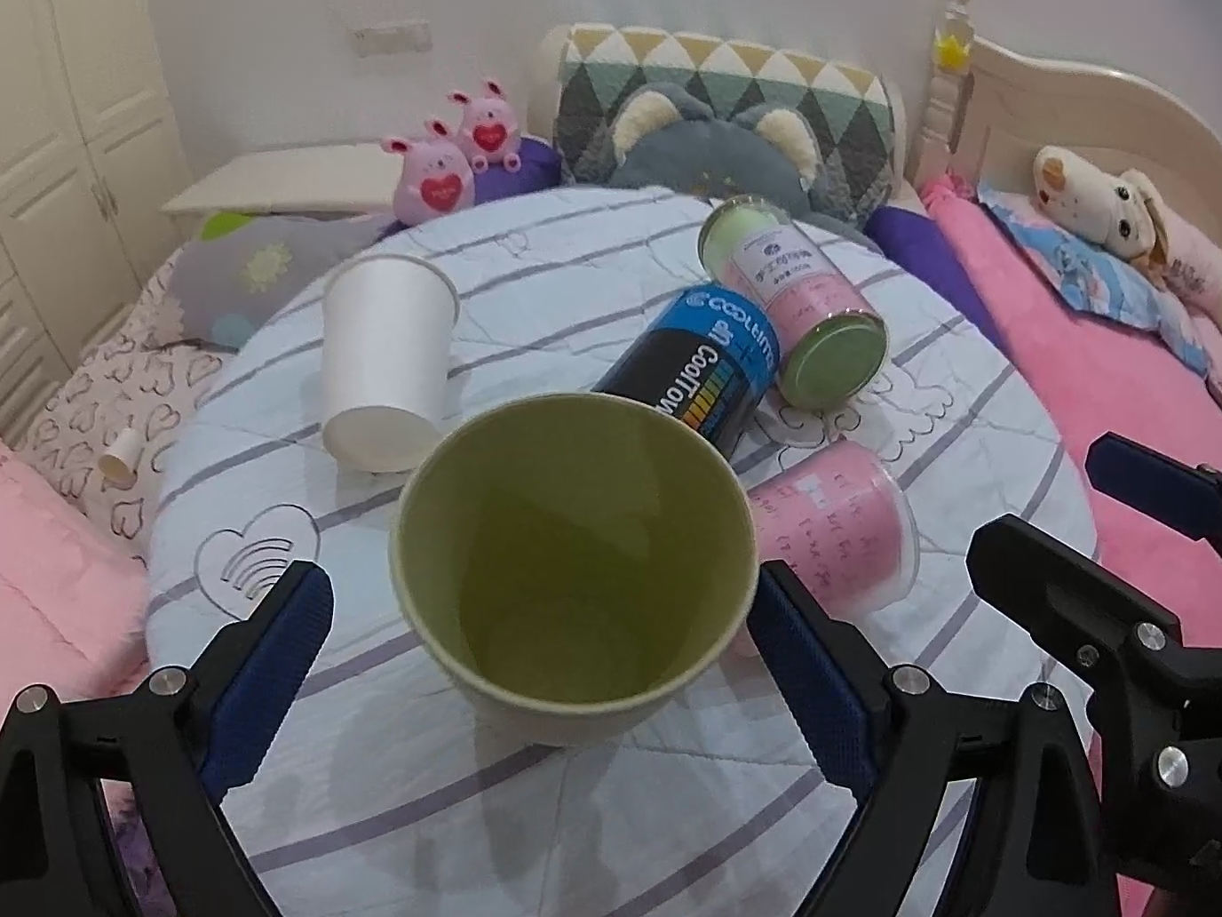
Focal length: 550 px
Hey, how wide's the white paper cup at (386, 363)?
5.8 centimetres
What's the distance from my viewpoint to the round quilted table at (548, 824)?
13.9 centimetres
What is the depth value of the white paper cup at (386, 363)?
22.1 centimetres
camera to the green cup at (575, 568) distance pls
17.5 centimetres
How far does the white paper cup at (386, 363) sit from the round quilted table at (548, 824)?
18.4 centimetres
